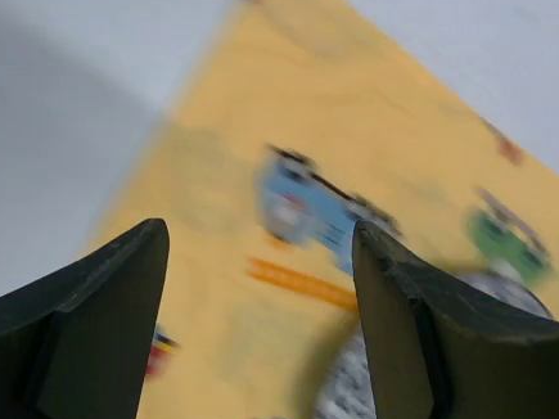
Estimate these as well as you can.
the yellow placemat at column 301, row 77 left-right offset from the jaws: Right by 2.1 centimeters.
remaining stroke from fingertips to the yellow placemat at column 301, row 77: 16.6 centimeters.
